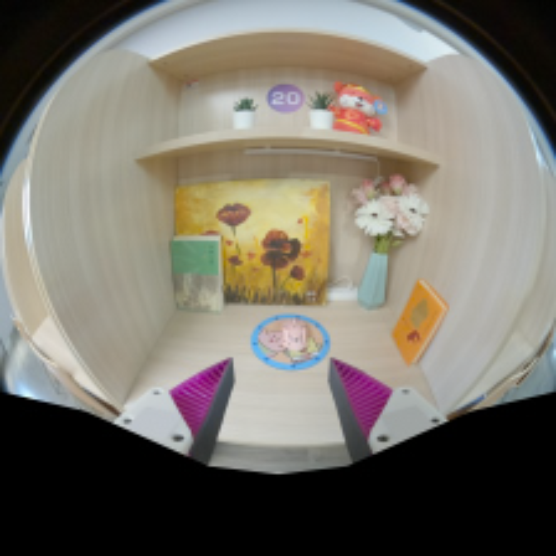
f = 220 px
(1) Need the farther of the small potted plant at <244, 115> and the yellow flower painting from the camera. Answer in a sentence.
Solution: The yellow flower painting is further.
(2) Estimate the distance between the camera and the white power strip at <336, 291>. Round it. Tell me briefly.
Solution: Close to 74 cm.
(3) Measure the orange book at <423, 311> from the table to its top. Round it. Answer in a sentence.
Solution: It stands 19 cm high.
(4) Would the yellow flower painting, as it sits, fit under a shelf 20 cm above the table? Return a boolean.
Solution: False
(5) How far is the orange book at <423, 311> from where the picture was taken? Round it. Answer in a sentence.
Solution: It's roughly 44 cm from the lens.
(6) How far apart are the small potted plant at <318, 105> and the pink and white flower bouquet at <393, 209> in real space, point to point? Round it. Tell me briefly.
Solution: About 32 cm.
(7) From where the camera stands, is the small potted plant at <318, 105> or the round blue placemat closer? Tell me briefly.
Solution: the small potted plant
